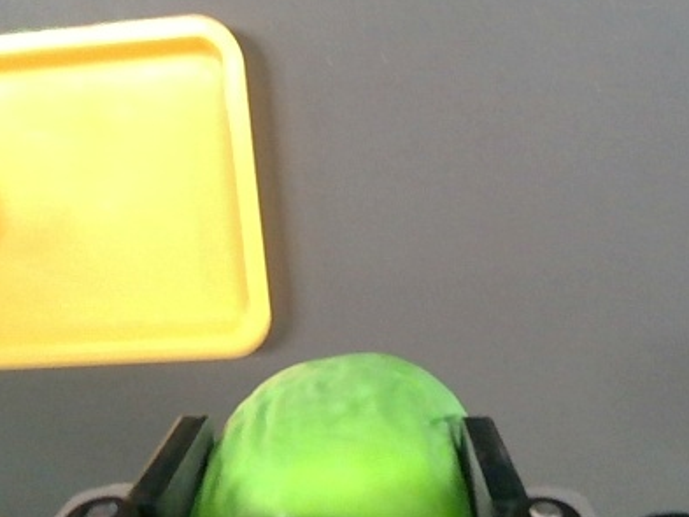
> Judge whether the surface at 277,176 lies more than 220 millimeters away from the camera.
Yes.
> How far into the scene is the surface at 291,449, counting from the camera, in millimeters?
About 137 millimeters.
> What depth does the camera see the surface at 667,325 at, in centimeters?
About 53.5 centimeters.
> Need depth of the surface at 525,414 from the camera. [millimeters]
About 563 millimeters.
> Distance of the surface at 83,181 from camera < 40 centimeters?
No.
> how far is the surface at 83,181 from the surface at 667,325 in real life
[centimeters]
About 48.9 centimeters.
